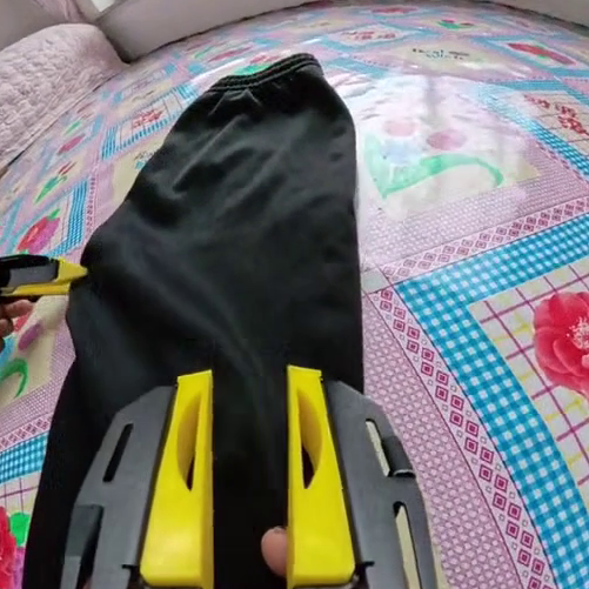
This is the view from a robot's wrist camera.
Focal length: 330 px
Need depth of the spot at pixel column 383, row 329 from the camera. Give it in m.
0.213 meters
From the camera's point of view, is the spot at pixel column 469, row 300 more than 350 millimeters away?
no
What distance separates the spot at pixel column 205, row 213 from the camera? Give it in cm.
30.1 centimeters
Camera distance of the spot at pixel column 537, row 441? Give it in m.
0.149 meters
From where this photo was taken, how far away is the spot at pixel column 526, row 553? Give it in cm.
11.5 centimeters
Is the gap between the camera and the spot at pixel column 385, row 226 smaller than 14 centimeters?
no
